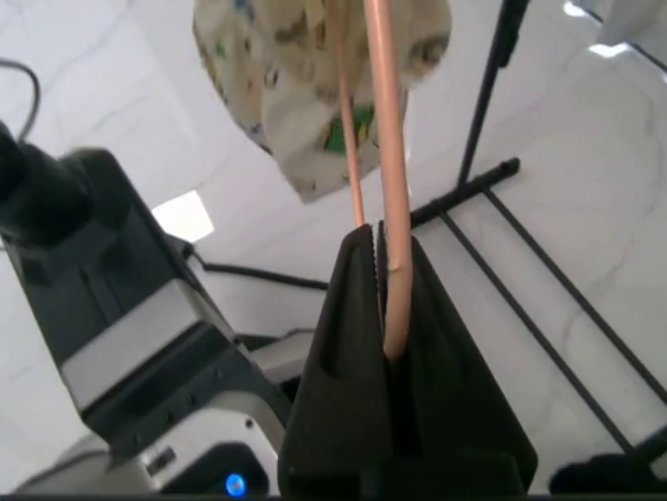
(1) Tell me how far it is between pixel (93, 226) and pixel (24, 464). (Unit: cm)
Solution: About 87.9cm
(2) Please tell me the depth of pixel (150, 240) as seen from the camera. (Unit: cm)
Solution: About 45.6cm
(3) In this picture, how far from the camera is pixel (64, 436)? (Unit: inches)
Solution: About 40.3in
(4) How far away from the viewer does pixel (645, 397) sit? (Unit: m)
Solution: About 0.969m
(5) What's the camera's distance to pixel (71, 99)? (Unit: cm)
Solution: About 150.7cm
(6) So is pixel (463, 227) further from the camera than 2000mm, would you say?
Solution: No
